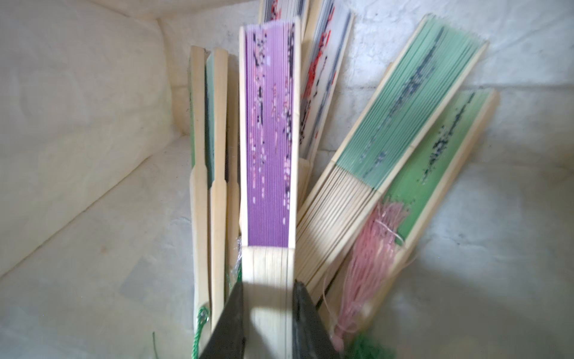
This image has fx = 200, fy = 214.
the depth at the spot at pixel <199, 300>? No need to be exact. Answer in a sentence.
The camera is 13 cm from the spot at pixel <199, 300>.

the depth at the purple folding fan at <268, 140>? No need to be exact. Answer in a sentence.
The camera is 8 cm from the purple folding fan at <268, 140>.

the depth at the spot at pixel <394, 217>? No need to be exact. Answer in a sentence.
The camera is 11 cm from the spot at pixel <394, 217>.

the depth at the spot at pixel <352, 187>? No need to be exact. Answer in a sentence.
The camera is 12 cm from the spot at pixel <352, 187>.

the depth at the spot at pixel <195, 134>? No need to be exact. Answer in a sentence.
The camera is 16 cm from the spot at pixel <195, 134>.

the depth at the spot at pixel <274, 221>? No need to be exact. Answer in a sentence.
The camera is 9 cm from the spot at pixel <274, 221>.

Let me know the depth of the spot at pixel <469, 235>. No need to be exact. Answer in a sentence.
Its depth is about 12 cm.

